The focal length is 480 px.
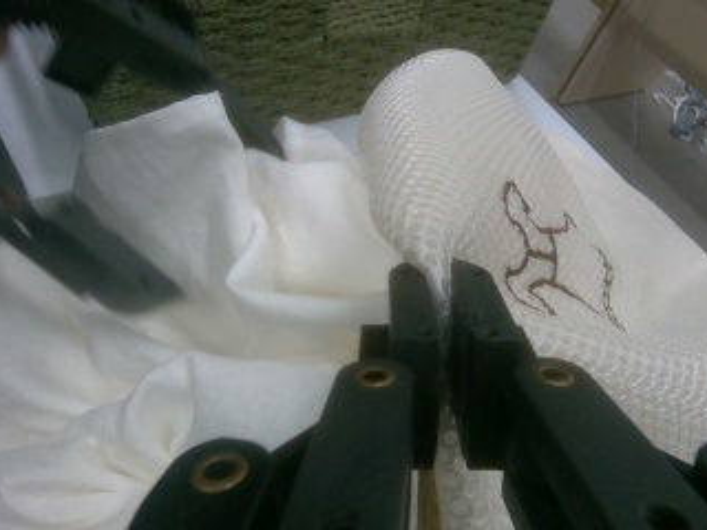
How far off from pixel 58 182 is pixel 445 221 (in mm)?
268

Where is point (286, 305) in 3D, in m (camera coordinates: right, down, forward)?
(-0.023, 0.014, 0.169)

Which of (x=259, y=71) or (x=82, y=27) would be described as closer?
(x=82, y=27)

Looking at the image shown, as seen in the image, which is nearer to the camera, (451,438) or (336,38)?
(451,438)

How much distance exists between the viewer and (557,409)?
6.0cm

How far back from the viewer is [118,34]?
6.00 inches

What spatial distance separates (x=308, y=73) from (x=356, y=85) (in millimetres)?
46

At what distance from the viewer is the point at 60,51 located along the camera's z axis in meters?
0.157

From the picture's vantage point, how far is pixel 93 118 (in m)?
0.303

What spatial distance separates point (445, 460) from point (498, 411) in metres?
0.017

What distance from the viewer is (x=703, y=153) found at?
1779 mm

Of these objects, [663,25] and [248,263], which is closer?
[248,263]

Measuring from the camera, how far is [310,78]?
0.339 m

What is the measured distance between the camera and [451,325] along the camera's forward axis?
0.298 ft

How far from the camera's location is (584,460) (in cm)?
5.0

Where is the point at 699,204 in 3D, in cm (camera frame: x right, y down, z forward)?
(122.8, -21.6, 160.6)

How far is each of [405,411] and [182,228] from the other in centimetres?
13.8
